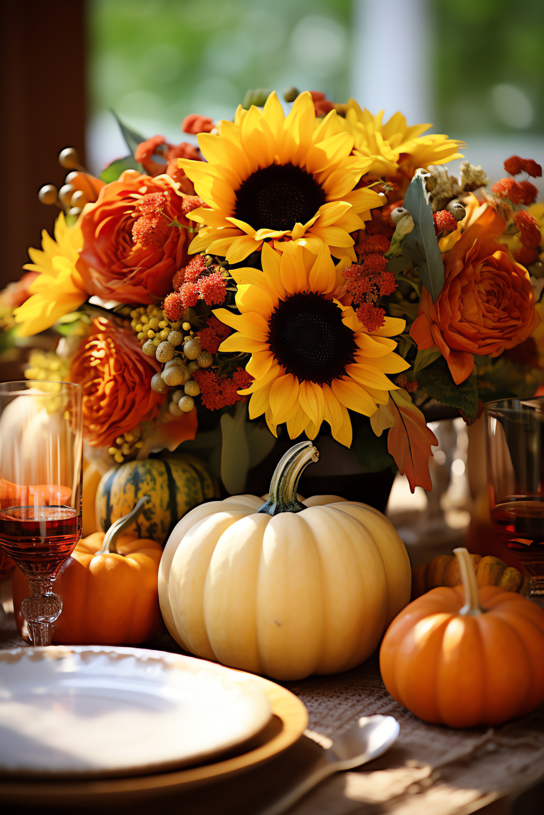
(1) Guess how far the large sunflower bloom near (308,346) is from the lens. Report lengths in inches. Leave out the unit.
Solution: 29.0
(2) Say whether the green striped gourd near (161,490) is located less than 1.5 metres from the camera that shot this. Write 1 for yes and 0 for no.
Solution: 1
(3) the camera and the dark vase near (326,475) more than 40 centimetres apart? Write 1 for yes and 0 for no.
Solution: 1
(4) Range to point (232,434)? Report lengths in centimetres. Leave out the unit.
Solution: 77.5
